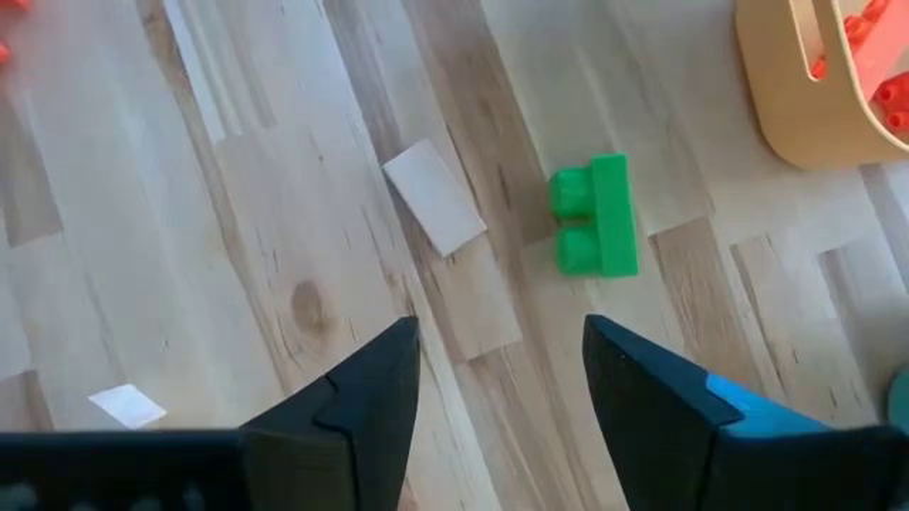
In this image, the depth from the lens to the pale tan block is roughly 253 mm.
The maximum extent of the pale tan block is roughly 61 mm.
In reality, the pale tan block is 29 mm wide.
